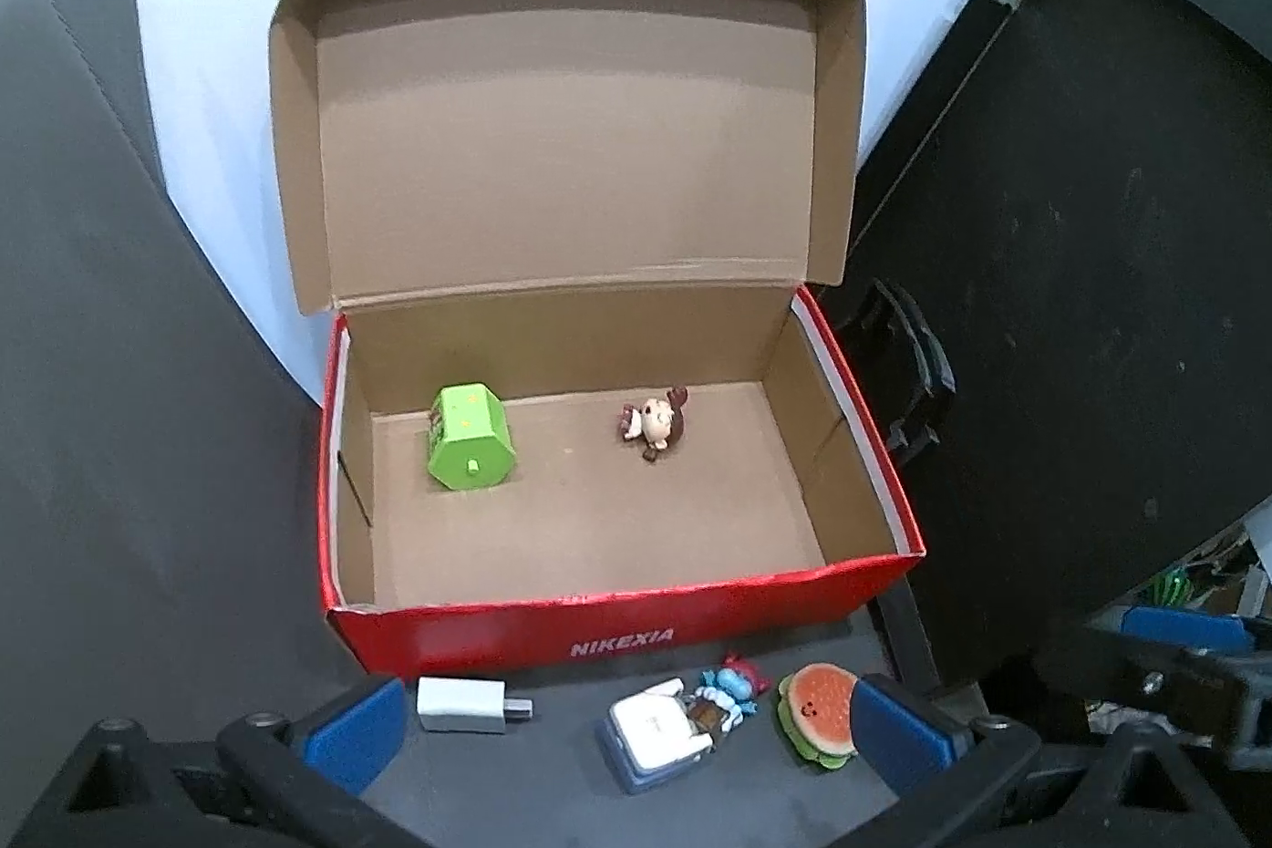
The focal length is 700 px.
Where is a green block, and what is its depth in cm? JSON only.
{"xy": [473, 450], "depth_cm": 43.0}
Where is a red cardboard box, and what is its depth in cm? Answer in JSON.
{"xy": [564, 175], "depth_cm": 37.8}
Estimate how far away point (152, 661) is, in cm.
23.3
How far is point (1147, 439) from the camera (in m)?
0.288
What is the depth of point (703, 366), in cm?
50.7
